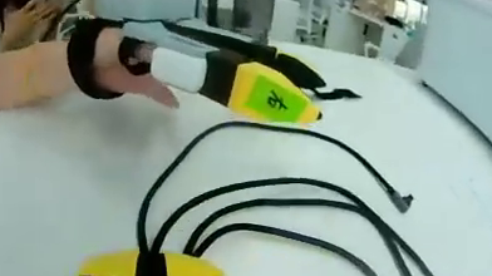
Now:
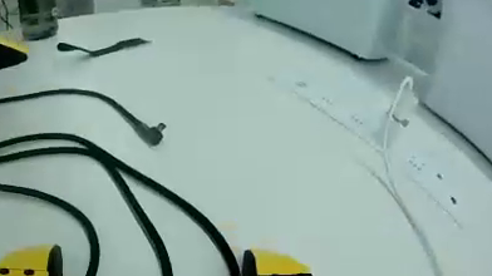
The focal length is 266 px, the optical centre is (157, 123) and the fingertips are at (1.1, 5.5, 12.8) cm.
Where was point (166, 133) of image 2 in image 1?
[406, 205]
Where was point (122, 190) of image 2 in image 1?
[397, 262]
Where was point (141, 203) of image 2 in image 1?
out of view
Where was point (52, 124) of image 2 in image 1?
[320, 172]
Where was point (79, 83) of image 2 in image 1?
[324, 128]
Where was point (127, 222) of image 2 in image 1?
out of view
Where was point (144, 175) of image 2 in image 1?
[413, 251]
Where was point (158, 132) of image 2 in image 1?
[407, 202]
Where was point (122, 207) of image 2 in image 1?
out of view
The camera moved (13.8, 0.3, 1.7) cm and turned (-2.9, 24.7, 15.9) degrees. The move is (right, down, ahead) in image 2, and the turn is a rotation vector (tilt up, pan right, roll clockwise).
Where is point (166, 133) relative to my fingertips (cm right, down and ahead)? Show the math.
Same point in image 1: (406, 205)
Lens distortion: too large to triangulate
Depth by eye ≈ 20.8 cm
Right of the camera = (x - centre x) * depth / focal length = (166 - 157) * 20.8 / 266 = 0.7 cm
Down from the camera = (y - centre y) * depth / focal length = (133 - 123) * 20.8 / 266 = 0.8 cm
Offset = (right, down, depth) - fingertips = (0.7, 0.8, 20.8) - (1.1, 5.5, 12.8) = (-0.4, -4.7, 8.0) cm
Between the fingers? no
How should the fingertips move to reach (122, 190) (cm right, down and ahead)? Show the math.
Same point in image 1: (397, 262)
Lens distortion: too large to triangulate
Depth by eye ≈ 15.6 cm
Right of the camera = (x - centre x) * depth / focal length = (122 - 157) * 15.6 / 266 = -2.1 cm
Down from the camera = (y - centre y) * depth / focal length = (190 - 123) * 15.6 / 266 = 3.9 cm
Offset = (right, down, depth) - fingertips = (-2.1, 3.9, 15.6) - (1.1, 5.5, 12.8) = (-3.2, -1.6, 2.8) cm
Between the fingers? no
